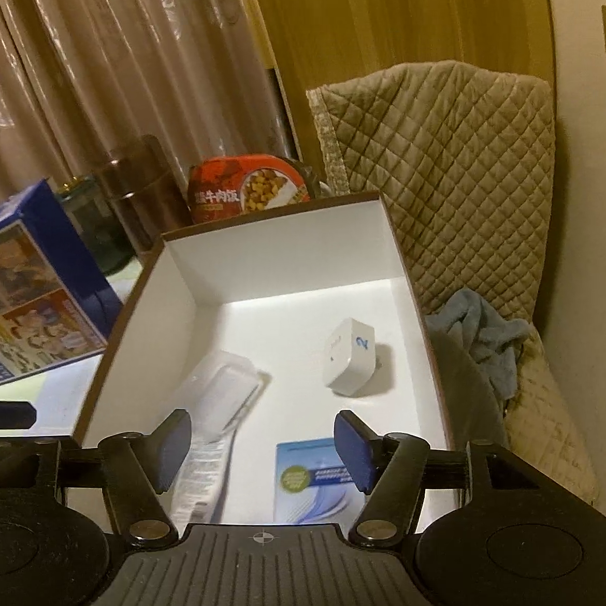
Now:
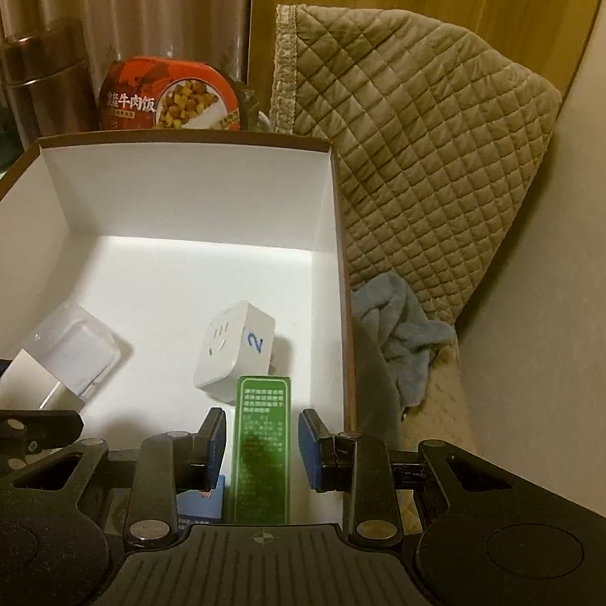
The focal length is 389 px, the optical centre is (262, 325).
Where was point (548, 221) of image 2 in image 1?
[580, 200]
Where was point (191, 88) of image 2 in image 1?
[263, 176]
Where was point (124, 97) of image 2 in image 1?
[210, 193]
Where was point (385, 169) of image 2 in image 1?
[431, 201]
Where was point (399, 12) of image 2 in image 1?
[398, 67]
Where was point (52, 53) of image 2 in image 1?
[140, 168]
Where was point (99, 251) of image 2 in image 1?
[225, 315]
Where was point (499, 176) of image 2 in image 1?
[524, 176]
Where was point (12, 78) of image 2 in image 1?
[113, 193]
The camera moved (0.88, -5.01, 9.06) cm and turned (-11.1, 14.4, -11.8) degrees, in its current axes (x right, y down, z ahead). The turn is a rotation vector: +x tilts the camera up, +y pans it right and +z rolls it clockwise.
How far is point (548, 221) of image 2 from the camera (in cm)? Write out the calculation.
Match in image 1: (580, 200)
Lens distortion: too large to triangulate
Depth by eye ≈ 50.1 cm
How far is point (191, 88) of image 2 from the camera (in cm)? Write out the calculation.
Match in image 1: (263, 176)
Lens distortion: too large to triangulate
Depth by eye ≈ 34.3 cm
